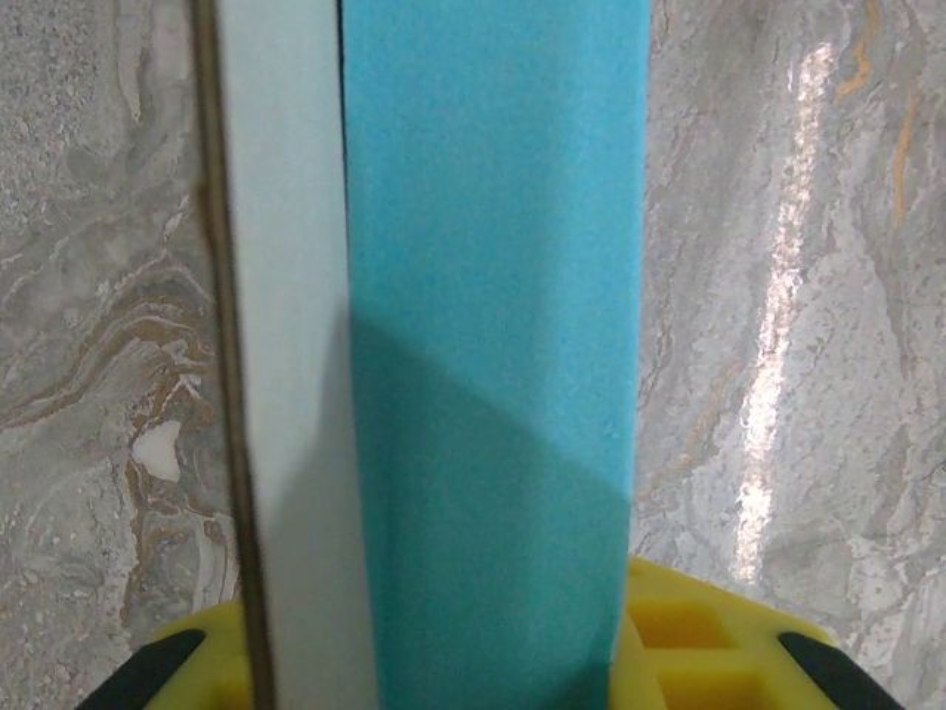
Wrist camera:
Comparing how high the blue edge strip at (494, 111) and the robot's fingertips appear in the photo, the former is higher.
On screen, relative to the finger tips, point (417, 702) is lower.
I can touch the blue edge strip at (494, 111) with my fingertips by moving 0.0 cm right, 6.9 cm up and 1.0 cm back.
